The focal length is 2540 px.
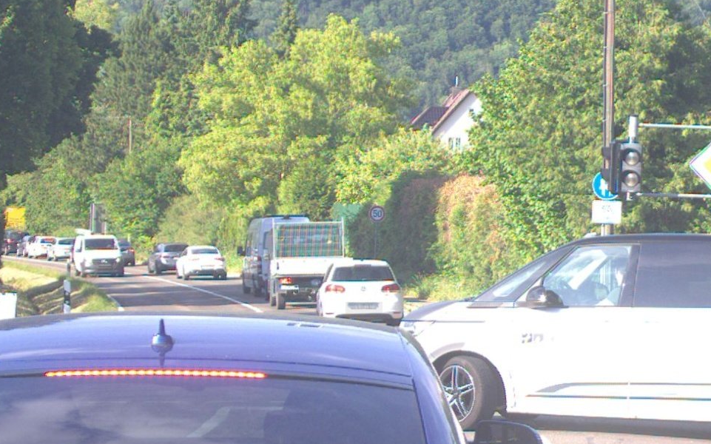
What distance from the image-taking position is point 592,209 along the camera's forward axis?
5252 cm

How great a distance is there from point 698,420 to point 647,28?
31.3 metres

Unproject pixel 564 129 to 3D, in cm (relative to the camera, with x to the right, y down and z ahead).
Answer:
(446, -196, 5399)

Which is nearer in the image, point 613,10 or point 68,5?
point 613,10

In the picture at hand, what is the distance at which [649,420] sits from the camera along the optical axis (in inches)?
889

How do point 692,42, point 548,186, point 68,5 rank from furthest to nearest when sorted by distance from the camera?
point 68,5
point 548,186
point 692,42

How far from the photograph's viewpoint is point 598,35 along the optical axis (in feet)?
178

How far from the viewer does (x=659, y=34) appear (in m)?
52.7

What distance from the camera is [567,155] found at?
53059mm

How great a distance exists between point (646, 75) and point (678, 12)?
1749 mm

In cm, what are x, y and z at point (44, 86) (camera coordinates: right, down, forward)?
(-872, -379, 7199)

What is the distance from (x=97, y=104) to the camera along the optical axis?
3148 inches

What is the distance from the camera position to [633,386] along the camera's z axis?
2267 centimetres

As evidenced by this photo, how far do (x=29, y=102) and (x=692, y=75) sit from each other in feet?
81.3

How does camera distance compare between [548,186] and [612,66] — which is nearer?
[612,66]

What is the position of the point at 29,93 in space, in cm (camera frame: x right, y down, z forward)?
(-917, -358, 7208)

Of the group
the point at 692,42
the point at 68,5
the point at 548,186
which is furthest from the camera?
the point at 68,5

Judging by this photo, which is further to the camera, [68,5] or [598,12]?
[68,5]

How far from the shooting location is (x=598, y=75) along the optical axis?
175 ft

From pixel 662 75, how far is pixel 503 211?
1772cm

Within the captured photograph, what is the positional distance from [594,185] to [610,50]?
2860mm

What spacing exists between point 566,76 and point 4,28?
2193 cm

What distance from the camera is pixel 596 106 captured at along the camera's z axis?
5343cm
